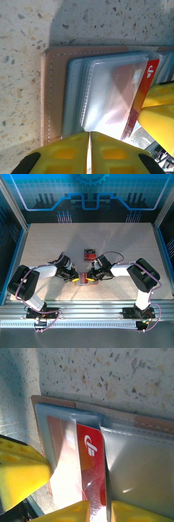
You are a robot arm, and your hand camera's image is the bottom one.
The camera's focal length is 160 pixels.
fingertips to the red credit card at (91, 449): 0.04 metres.
